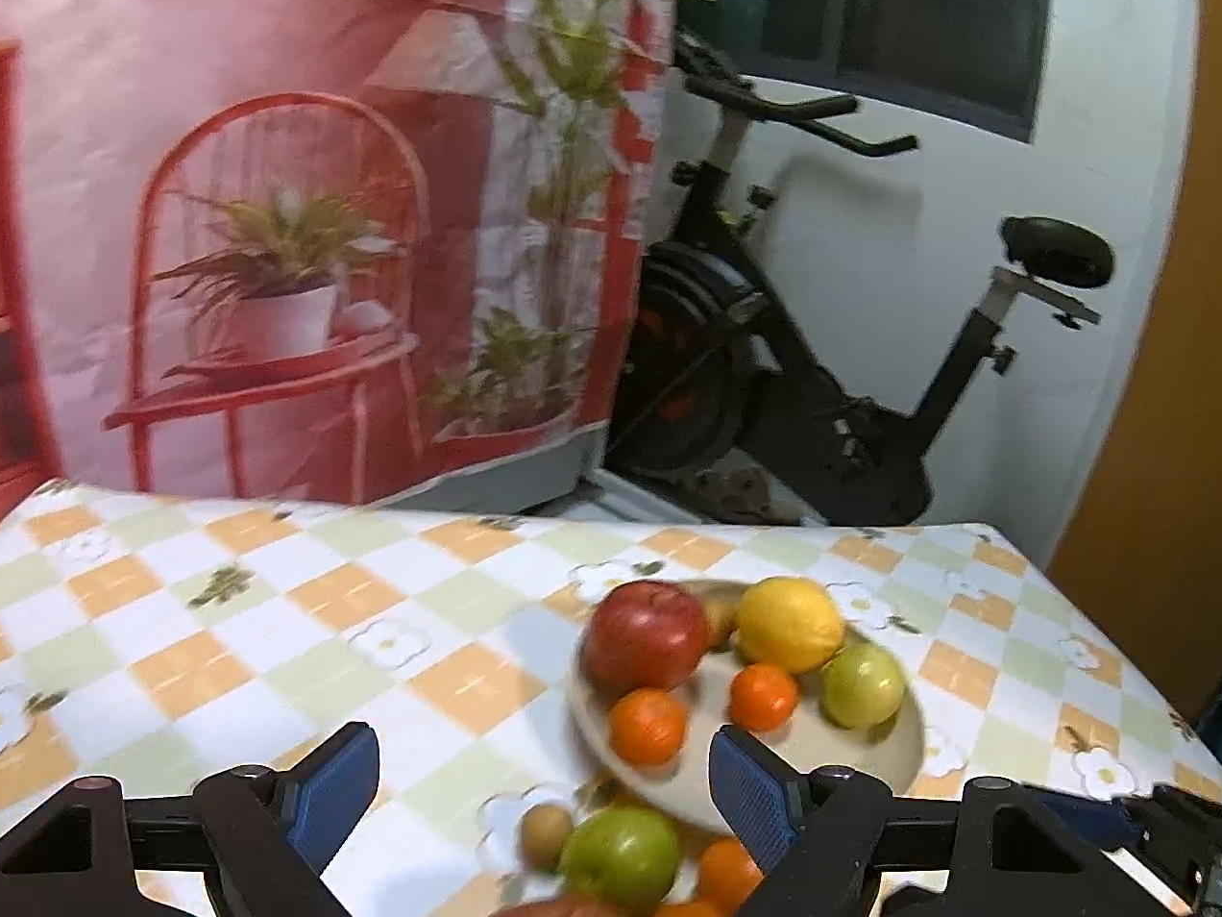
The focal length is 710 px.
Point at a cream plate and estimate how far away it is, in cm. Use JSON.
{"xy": [889, 752], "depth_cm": 34.2}
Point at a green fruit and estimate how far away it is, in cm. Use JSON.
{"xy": [622, 852], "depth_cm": 24.9}
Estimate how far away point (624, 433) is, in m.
1.530
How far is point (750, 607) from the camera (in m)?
0.386
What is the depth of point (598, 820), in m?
0.265
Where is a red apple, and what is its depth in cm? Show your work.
Pixel: (648, 631)
Edge pixels: (585, 636), (709, 636)
Size in the image = 709 - 585 = 124 px
True size ≈ 6.2 cm
Distance from the camera = focal length * true size / size in the image = 710 * 6.2 / 124 = 35.5 cm
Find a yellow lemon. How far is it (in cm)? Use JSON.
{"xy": [787, 617], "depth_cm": 37.2}
